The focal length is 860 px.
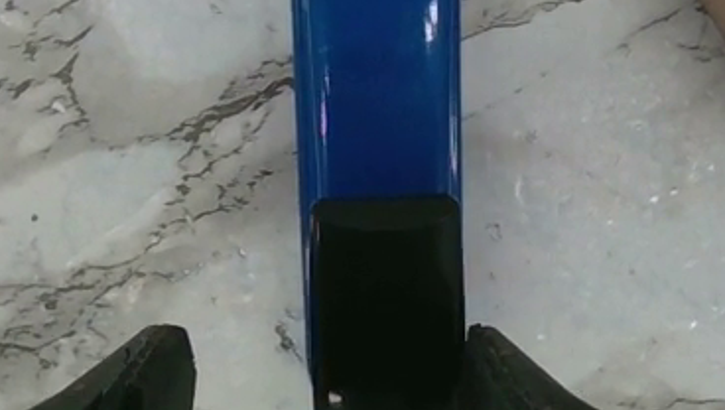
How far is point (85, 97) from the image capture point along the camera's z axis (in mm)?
187

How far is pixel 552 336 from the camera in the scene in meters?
0.201

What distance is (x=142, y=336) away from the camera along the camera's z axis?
0.450ft

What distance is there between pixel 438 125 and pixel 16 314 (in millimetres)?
120

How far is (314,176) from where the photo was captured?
0.480ft

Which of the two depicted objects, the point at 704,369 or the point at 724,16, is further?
the point at 704,369

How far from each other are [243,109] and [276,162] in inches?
0.54

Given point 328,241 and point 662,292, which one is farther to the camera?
point 662,292

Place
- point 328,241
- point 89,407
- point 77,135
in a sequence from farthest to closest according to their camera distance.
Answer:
point 77,135
point 328,241
point 89,407

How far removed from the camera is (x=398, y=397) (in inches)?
5.70

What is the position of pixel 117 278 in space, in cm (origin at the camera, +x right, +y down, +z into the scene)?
(-5.8, 1.7, 20.0)

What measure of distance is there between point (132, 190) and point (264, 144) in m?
0.032

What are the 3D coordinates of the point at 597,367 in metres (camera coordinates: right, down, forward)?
(0.056, 0.039, 0.204)

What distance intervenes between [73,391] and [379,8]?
74 mm

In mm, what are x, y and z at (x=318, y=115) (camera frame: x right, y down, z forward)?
(-7, -15, 143)

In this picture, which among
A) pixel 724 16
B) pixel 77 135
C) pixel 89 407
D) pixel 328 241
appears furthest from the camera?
pixel 77 135

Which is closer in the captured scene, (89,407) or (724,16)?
(89,407)

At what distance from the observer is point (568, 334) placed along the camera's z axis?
201 mm

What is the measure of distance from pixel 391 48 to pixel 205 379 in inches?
4.16

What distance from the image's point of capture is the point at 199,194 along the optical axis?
0.193m

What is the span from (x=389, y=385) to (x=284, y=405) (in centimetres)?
7.2

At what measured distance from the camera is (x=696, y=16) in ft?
0.583

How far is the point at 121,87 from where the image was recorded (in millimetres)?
186
